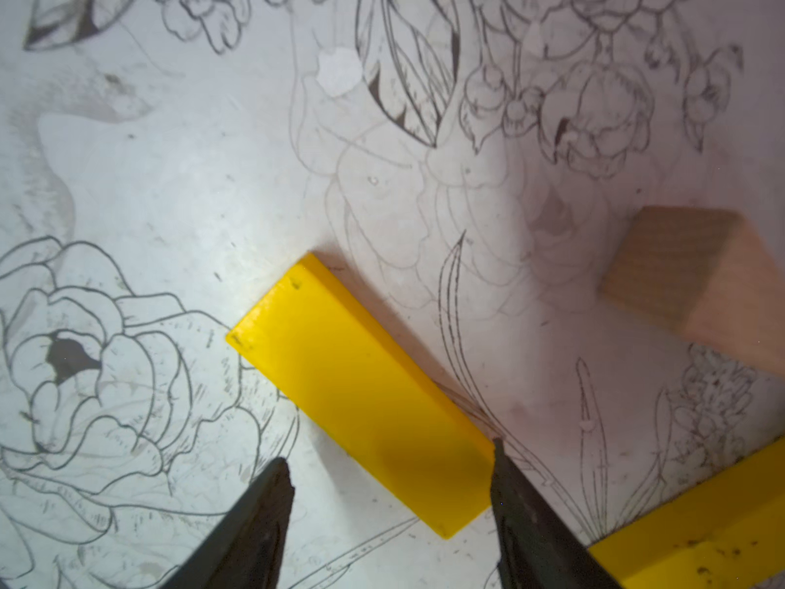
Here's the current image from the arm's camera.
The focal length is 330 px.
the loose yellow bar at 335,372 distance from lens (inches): 3.6
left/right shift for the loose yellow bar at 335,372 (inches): left: 0.6
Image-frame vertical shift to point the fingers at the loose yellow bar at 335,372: up
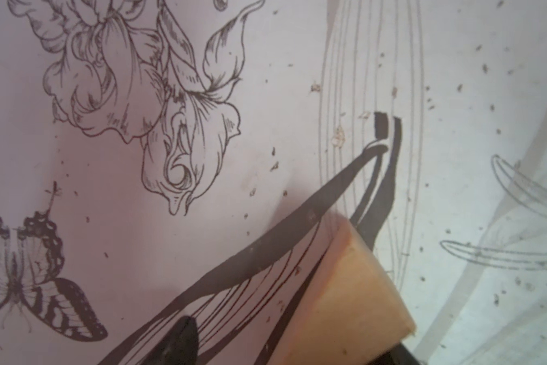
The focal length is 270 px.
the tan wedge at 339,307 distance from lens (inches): 2.8
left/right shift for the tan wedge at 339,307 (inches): right: 0.6
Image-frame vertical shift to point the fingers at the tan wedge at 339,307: up
